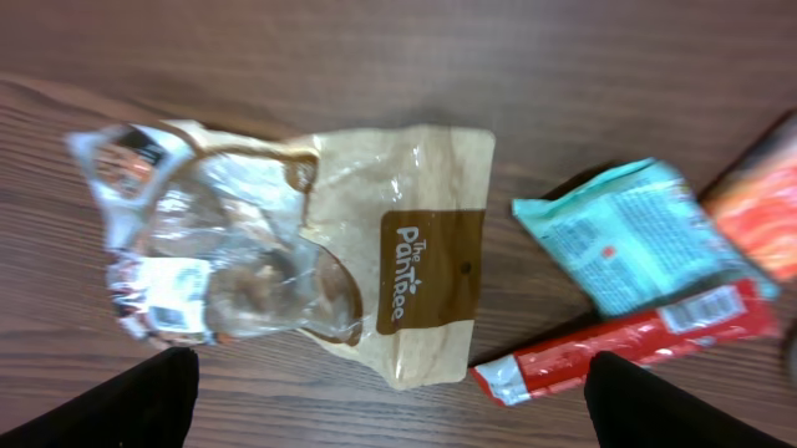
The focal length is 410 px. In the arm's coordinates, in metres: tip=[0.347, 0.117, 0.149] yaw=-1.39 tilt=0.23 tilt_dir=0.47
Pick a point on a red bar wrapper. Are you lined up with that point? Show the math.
Red bar wrapper: at (726, 315)
Where the gripper would land: (410, 240)
Offset right in the image ≈ 0.156 m
Offset up in the image ≈ -0.030 m
Image right, in the arm's axes = (cos(yaw), sin(yaw)) = (cos(-1.39), sin(-1.39)) = (0.180, -0.984)
Image up, in the arm's axes = (-sin(yaw), cos(yaw)) = (0.984, 0.180)
Move = offset right · image right + offset up · image up = 0.156 · (0.180, -0.984) + (-0.030) · (0.984, 0.180) = (-0.001, -0.159) m
New position = tip + move = (0.347, 0.117) + (-0.001, -0.159) = (0.346, -0.042) m
Length of the move = √((-0.001)² + (-0.159)²) = 0.159 m
Lined up (within 0.02 m)? 0.159 ≥ 0.02, so no
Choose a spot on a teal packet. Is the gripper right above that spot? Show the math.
Teal packet: at (627, 232)
Where the gripper would land: (410, 240)
Offset right in the image ≈ 0.110 m
Offset up in the image ≈ 0.007 m
Image right, in the arm's axes = (cos(yaw), sin(yaw)) = (cos(-1.39), sin(-1.39)) = (0.180, -0.984)
Image up, in the arm's axes = (-sin(yaw), cos(yaw)) = (0.984, 0.180)
Move = offset right · image right + offset up · image up = 0.110 · (0.180, -0.984) + 0.007 · (0.984, 0.180) = (0.027, -0.107) m
New position = tip + move = (0.347, 0.117) + (0.027, -0.107) = (0.374, 0.010) m
Length of the move = √(0.027² + (-0.107)²) = 0.110 m
Lined up (within 0.02 m)? 0.110 ≥ 0.02, so no
